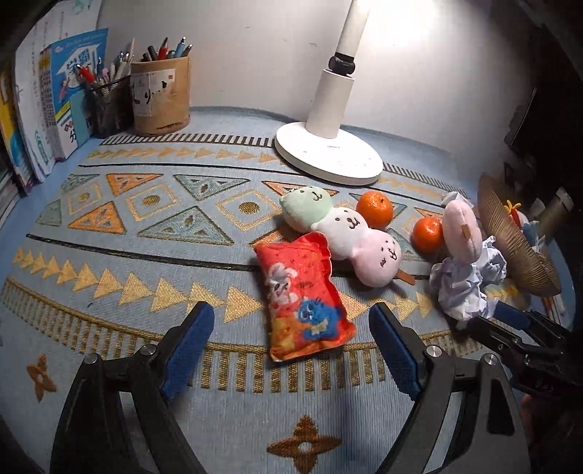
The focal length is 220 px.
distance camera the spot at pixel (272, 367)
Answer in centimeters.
It's 12.3 cm away.
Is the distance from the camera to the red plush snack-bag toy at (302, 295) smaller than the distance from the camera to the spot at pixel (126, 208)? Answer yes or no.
Yes.
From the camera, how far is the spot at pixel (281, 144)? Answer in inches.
About 10.4 in from the camera.
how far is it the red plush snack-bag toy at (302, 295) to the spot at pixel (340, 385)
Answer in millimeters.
That's roughly 67 mm.
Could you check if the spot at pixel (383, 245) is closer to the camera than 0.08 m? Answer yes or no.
No.
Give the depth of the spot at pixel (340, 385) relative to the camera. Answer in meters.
Looks like 0.121 m.
